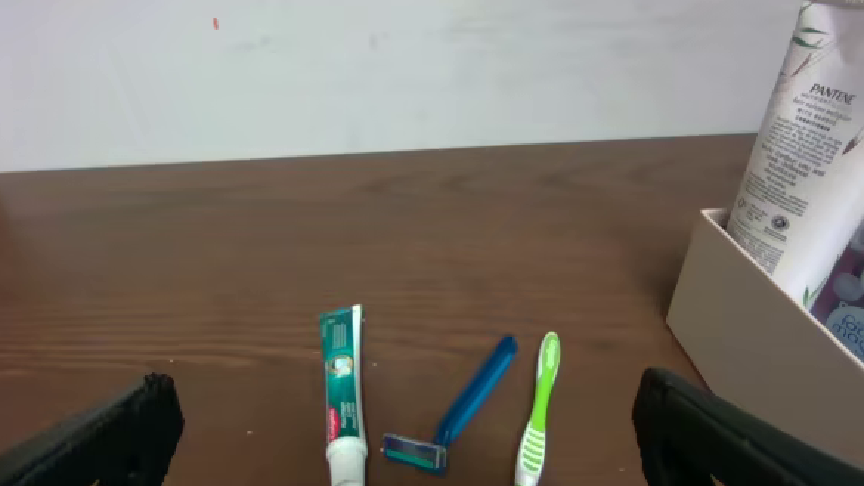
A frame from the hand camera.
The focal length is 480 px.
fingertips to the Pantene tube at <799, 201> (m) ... 0.24
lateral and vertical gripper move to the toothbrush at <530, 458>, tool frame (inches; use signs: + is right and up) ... [3, -6]
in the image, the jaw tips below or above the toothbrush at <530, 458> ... above
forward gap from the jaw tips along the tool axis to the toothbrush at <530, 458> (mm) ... 100
